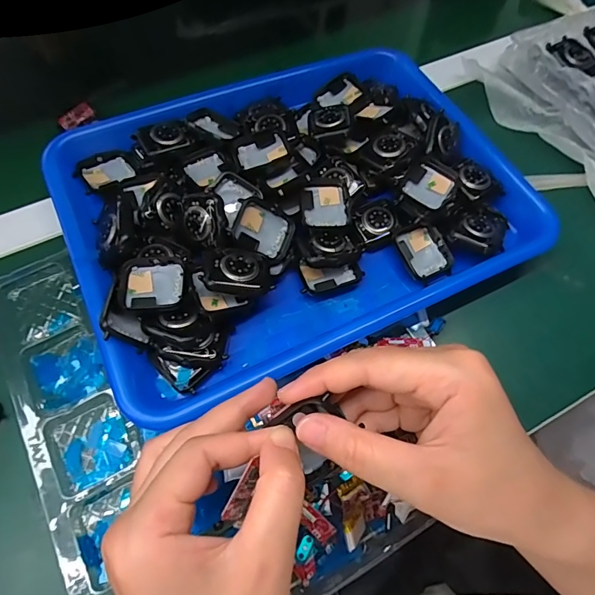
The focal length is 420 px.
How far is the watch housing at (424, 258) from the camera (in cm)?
31.2
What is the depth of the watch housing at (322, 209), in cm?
31.0
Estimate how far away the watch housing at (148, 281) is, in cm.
27.1
